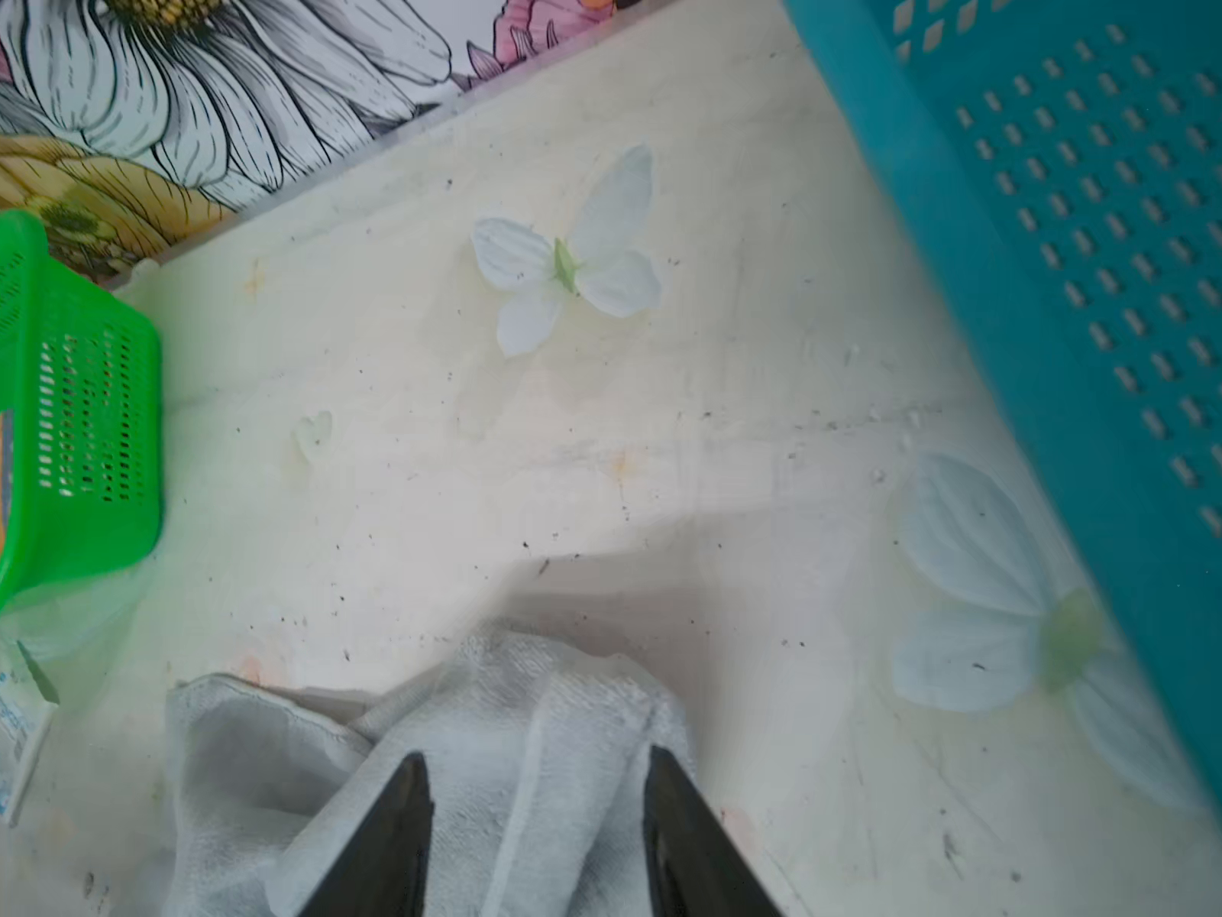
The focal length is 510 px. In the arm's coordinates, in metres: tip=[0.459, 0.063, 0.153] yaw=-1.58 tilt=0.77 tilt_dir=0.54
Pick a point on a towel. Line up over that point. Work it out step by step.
Towel: at (532, 724)
Where the gripper would land: (654, 684)
Offset right in the picture ≈ -0.043 m
Offset up in the picture ≈ -0.014 m
Picture right, in the arm's axes = (cos(yaw), sin(yaw)) = (cos(-1.58), sin(-1.58)) = (-0.009, -1.000)
Picture up, in the arm's axes = (-sin(yaw), cos(yaw)) = (1.000, -0.009)
Move = offset right × picture right + offset up × picture up = -0.043 × (-0.009, -1.000) + (-0.014) × (1.000, -0.009) = (-0.014, 0.043) m
Goal = tip + move = (0.459, 0.063) + (-0.014, 0.043) = (0.445, 0.106) m
Length of the move = √((-0.014)² + 0.043²) = 0.045 m
Lined up before the move (within 0.02 m)? 0.045 ≥ 0.02, so no
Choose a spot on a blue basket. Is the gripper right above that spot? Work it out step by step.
Blue basket: at (1072, 138)
Where the gripper would land: (654, 684)
Offset right in the picture ≈ 0.141 m
Offset up in the picture ≈ 0.171 m
Picture right, in the arm's axes = (cos(yaw), sin(yaw)) = (cos(-1.58), sin(-1.58)) = (-0.009, -1.000)
Picture up, in the arm's axes = (-sin(yaw), cos(yaw)) = (1.000, -0.009)
Move = offset right × picture right + offset up × picture up = 0.141 × (-0.009, -1.000) + 0.171 × (1.000, -0.009) = (0.170, -0.143) m
Goal = tip + move = (0.459, 0.063) + (0.170, -0.143) = (0.629, -0.080) m
Length of the move = √(0.170² + (-0.143)²) = 0.222 m
Lined up (within 0.02 m)? 0.222 ≥ 0.02, so no
